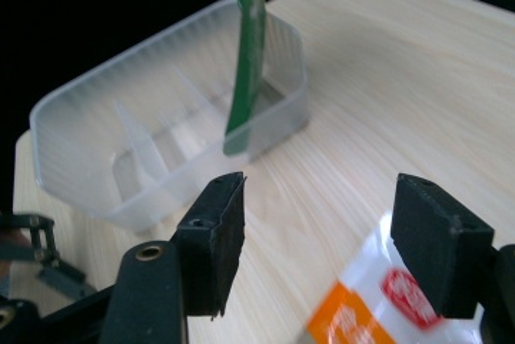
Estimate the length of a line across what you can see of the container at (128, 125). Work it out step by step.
Physical size ≈ 23.4 cm
Edges: (46, 190), (301, 48)
Size in the image = √((301 − 46)² + (190 − 48)²) = 292 px
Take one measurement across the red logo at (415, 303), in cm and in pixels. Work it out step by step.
Physical size ≈ 3.8 cm
Edges: (387, 275), (435, 323)
Size in the image = √((435 − 387)² + (323 − 275)²) = 68 px
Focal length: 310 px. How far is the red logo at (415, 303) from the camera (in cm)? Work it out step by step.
Distance = focal length × physical size ÷ size in the image = 310 × 3.8 ÷ 68 = 17.3 cm
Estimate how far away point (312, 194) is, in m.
0.28
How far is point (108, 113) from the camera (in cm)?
33.4
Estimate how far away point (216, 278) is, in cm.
7.1
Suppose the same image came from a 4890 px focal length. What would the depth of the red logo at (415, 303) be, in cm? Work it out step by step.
Distance = focal length × physical size ÷ size in the image = 4890 × 3.8 ÷ 68 = 273.3 cm
